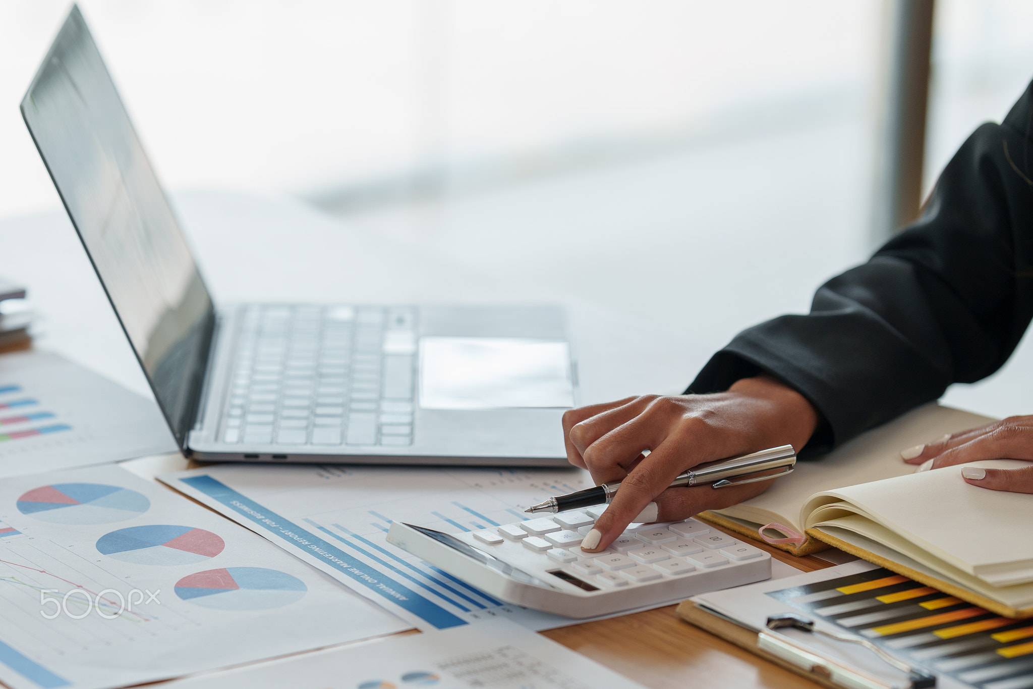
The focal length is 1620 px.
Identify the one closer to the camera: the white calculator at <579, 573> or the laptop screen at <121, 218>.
The white calculator is in front.
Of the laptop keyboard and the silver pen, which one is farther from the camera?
Looks like the laptop keyboard.
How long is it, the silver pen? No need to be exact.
Somewhere around 13 centimetres.
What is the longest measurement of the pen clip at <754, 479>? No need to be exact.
It's about 4 centimetres long.
